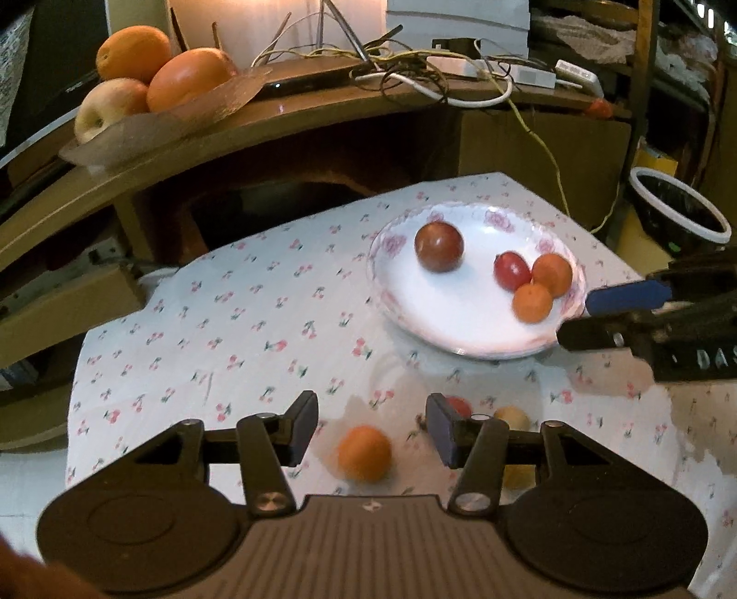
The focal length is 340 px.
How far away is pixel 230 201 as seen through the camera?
1.302ft

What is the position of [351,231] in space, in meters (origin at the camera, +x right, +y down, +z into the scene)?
(-0.020, -0.091, 0.353)

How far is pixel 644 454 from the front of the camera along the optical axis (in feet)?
0.564

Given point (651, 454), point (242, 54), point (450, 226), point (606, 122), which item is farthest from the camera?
point (242, 54)

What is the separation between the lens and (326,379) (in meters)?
0.240

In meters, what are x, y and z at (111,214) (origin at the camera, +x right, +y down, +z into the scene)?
(-0.296, -0.119, 0.296)

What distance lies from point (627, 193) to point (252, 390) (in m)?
0.730

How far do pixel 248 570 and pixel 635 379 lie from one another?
287 mm

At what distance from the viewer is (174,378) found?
0.796 feet

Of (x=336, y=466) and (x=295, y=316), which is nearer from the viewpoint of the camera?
(x=336, y=466)

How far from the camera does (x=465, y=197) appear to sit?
1.267 ft

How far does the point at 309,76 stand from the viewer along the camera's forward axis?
35.5 centimetres

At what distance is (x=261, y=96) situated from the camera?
1.148 ft

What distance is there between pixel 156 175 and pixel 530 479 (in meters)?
0.374

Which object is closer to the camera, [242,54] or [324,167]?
[324,167]

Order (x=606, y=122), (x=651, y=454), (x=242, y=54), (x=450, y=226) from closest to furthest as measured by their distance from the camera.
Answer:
(x=651, y=454), (x=450, y=226), (x=606, y=122), (x=242, y=54)

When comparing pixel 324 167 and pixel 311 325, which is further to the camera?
pixel 324 167

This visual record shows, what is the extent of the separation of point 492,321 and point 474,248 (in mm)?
88

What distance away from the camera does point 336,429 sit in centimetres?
21.5

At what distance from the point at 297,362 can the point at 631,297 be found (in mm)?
234

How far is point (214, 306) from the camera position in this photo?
0.295 m

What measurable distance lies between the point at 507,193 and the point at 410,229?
7.06 inches

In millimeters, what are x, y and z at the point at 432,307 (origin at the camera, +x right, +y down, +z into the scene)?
(49, -10, 271)
